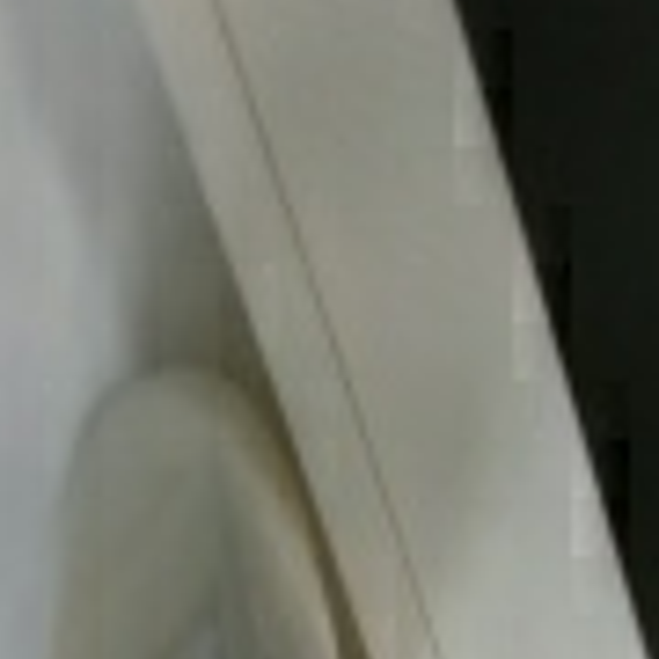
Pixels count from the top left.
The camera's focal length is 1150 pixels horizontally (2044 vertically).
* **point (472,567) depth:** 0.13 m
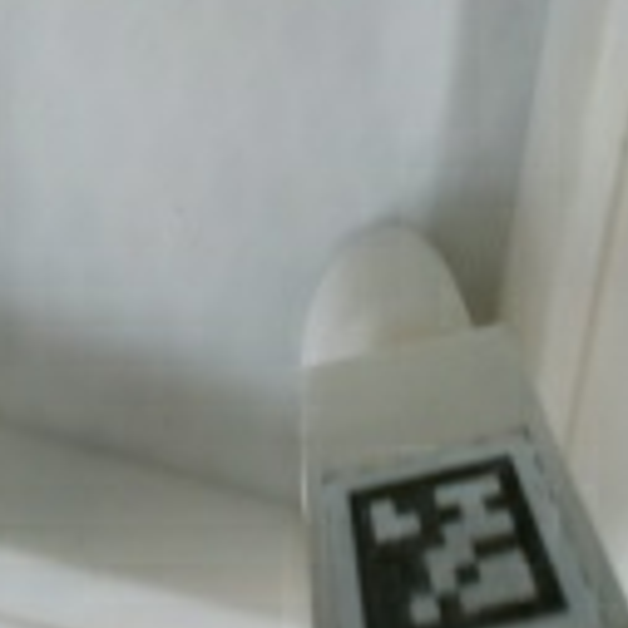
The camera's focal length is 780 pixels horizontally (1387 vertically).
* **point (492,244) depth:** 0.14 m
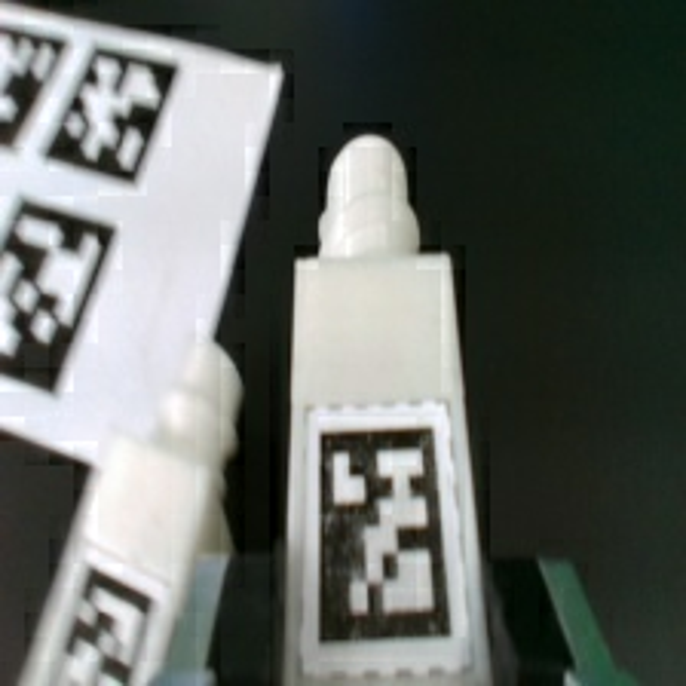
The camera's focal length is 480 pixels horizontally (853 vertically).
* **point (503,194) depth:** 0.21 m
